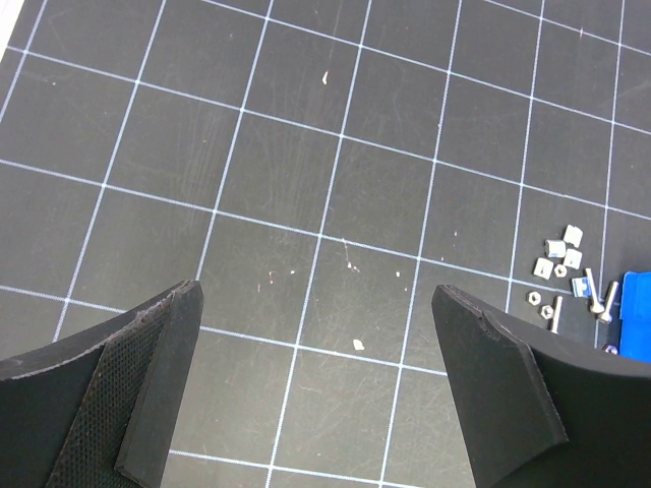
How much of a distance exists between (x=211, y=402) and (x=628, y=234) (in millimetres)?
483

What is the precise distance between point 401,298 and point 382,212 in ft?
0.29

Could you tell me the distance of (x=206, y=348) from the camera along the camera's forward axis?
0.36 m

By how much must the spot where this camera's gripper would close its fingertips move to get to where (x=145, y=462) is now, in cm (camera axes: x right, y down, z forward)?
(-4.3, 3.8, -4.7)

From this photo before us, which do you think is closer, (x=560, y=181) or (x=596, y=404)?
(x=596, y=404)

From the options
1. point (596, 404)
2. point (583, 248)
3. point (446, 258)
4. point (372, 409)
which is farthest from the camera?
point (583, 248)

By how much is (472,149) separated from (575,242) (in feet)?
0.50

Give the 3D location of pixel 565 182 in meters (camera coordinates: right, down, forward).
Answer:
(0.270, -0.072, 0.448)

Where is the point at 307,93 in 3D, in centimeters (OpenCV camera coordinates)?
(-2.0, -15.9, 41.4)

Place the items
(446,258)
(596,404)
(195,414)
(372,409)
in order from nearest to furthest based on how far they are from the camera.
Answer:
(596,404) < (195,414) < (372,409) < (446,258)

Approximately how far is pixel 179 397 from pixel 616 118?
1.848 feet

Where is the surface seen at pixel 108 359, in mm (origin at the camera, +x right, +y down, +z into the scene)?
(-46, 24, 84)

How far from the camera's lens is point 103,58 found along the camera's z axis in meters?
0.38

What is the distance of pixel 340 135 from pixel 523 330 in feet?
1.13

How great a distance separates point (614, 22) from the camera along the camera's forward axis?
0.50 metres

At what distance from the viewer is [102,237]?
360 millimetres

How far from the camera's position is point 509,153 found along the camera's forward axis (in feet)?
1.45

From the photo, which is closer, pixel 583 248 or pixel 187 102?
pixel 187 102

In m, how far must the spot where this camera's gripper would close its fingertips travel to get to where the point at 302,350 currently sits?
0.24

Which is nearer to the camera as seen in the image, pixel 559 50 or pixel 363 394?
pixel 363 394

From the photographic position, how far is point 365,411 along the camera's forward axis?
37.6 cm

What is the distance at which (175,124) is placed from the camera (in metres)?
0.39

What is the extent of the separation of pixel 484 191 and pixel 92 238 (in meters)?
0.39

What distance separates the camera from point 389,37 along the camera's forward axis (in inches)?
17.31

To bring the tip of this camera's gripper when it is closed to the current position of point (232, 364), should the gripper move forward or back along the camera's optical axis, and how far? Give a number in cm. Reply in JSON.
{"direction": "forward", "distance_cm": 21.3}

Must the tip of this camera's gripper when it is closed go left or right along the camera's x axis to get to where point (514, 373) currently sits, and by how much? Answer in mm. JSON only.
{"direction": "right", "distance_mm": 46}

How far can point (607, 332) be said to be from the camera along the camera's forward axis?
0.43 metres
